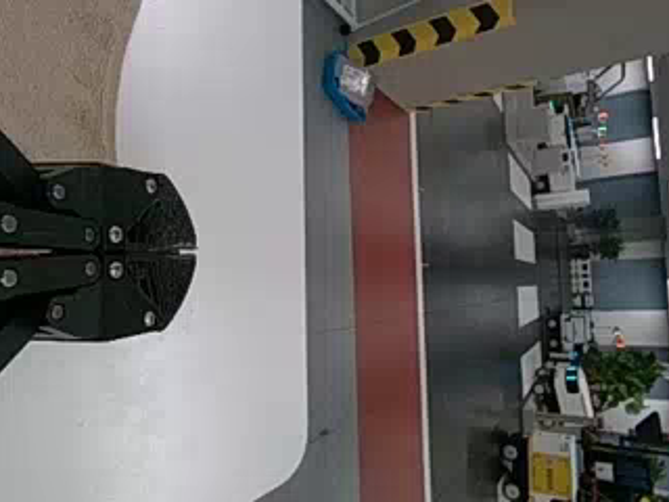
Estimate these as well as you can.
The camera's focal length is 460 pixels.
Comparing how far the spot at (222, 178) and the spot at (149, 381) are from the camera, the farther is the spot at (222, 178).
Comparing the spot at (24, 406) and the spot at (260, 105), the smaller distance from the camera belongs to the spot at (24, 406).
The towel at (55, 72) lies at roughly 265 mm from the camera.
